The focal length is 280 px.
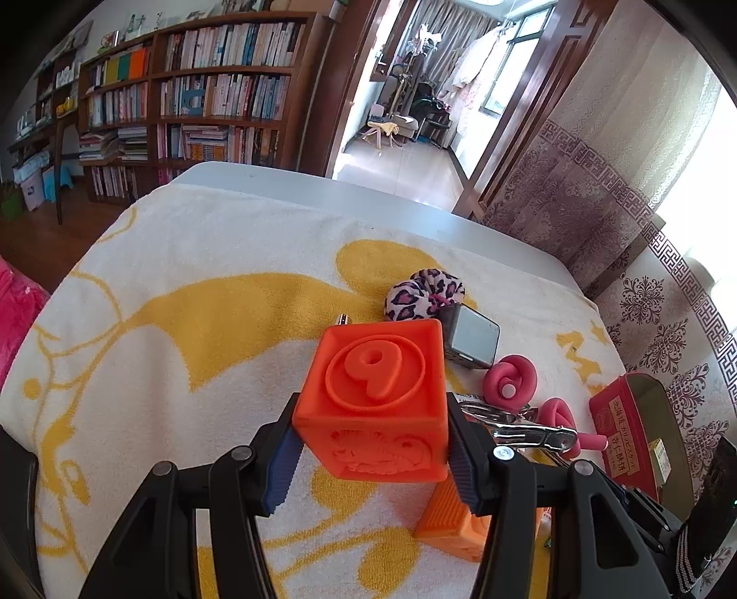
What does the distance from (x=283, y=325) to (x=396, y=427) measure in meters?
0.15

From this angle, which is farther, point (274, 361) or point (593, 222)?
point (593, 222)

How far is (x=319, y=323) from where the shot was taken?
0.733 feet

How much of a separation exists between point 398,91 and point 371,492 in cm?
377.2

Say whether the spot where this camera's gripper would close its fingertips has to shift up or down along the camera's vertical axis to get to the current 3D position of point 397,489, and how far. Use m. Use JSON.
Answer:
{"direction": "down", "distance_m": 0.069}

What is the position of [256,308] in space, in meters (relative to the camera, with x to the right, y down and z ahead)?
(-0.093, -0.012, 0.215)

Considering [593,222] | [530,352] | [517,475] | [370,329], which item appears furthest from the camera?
[593,222]

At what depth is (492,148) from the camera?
1080 mm

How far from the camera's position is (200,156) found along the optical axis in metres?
1.01

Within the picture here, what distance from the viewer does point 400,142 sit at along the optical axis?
122.50 inches

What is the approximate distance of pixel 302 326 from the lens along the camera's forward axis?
217 mm

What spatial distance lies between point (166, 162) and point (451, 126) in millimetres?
3540

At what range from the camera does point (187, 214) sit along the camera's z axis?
0.27 metres

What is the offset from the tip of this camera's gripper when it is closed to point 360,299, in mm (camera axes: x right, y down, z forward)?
(-10, -57, 125)

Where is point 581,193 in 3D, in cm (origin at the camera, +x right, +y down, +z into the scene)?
(39.9, -24.7, 38.8)

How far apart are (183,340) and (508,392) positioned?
0.25 meters

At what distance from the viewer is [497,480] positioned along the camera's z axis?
66 mm

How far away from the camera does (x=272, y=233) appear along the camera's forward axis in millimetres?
283

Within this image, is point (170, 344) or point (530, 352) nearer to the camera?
point (170, 344)

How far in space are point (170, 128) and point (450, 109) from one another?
300.6cm

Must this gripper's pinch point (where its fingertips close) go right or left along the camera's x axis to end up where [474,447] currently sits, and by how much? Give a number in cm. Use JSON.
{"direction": "right", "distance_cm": 3.2}

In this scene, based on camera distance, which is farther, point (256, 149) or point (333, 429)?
point (256, 149)

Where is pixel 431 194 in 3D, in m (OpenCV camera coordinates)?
(0.533, -1.166, 2.341)

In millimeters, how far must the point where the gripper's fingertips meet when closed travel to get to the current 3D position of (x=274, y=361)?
91

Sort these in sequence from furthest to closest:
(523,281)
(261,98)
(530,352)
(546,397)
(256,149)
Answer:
(256,149), (261,98), (523,281), (530,352), (546,397)

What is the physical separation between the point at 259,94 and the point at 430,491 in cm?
133.9

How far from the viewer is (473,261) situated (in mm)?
369
